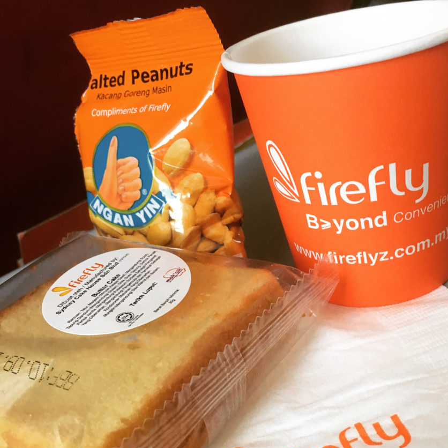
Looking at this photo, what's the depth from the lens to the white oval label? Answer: Its depth is about 21.3cm.
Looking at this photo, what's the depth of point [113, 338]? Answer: Its depth is about 19.8cm.
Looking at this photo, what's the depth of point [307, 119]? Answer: Its depth is about 19.4cm.
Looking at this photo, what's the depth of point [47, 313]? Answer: Its depth is about 21.0cm.
